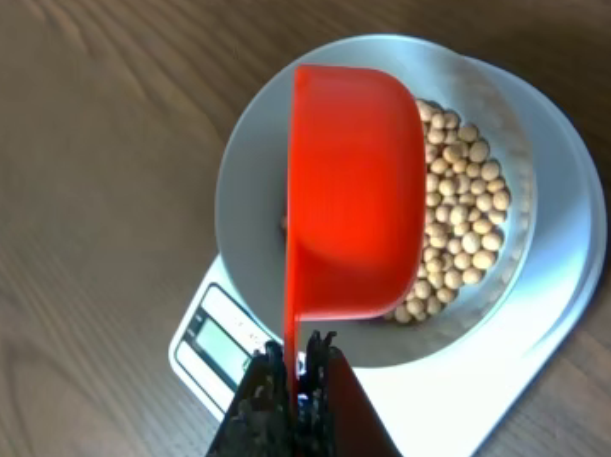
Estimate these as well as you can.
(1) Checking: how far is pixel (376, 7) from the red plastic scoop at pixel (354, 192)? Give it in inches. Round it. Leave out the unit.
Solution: 9
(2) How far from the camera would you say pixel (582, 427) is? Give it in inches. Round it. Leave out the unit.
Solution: 9
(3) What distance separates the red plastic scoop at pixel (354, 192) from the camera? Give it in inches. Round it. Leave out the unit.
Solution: 4
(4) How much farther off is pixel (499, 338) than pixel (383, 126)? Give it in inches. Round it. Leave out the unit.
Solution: 4
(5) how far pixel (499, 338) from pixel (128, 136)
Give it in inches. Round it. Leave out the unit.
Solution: 10
